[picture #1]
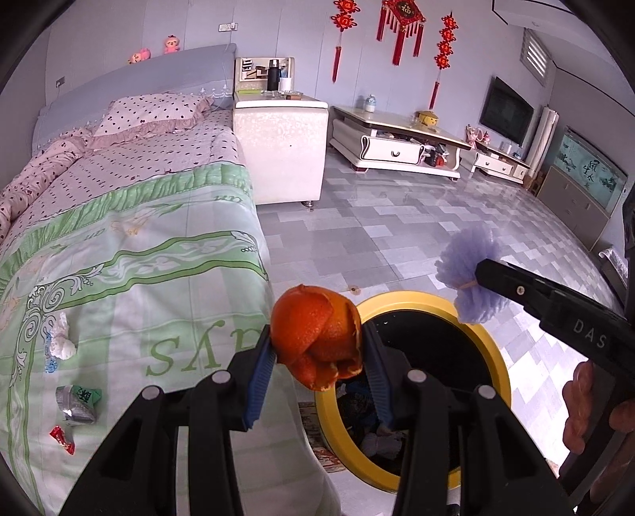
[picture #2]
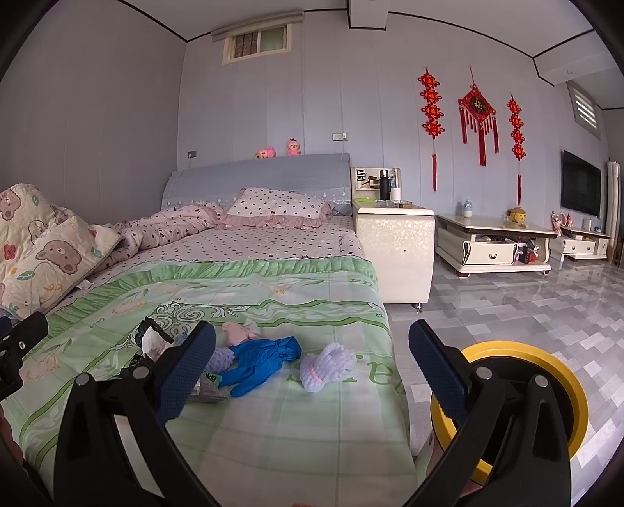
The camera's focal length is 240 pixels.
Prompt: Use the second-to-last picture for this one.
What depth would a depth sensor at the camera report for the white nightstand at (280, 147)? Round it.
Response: I'd say 106cm.

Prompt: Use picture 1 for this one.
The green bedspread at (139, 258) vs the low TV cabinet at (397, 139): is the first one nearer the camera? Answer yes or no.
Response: Yes.

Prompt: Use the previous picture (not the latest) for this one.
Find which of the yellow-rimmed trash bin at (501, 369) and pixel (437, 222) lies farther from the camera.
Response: I'd go with pixel (437, 222).

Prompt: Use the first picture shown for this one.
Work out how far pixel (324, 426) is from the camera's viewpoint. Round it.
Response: Close to 20cm.

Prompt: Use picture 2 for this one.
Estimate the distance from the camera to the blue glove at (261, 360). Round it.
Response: It's 32cm away.

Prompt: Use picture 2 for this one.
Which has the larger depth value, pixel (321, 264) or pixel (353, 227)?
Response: It's pixel (353, 227).

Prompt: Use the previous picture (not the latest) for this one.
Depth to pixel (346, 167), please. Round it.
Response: Around 191cm.

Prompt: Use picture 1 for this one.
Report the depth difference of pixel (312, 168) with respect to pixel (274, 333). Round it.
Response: Looks like 109cm.

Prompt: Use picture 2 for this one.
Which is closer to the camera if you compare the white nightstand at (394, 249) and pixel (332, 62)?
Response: The white nightstand at (394, 249), it seems.

